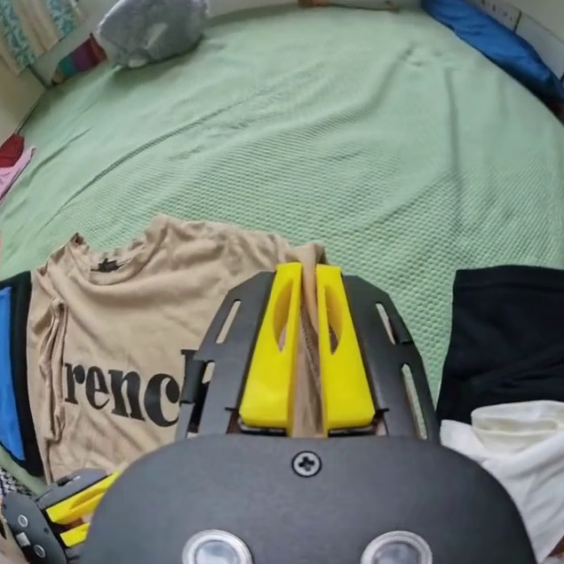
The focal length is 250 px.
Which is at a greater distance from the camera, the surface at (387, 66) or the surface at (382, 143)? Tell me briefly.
The surface at (387, 66), by depth.
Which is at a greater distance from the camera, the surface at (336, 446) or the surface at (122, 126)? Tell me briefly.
The surface at (122, 126), by depth.
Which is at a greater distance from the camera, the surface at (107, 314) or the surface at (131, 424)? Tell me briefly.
The surface at (107, 314), by depth.
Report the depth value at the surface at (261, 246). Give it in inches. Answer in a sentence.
I'd estimate 10.4 inches.
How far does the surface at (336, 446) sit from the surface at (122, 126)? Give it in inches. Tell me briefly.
About 25.5 inches.
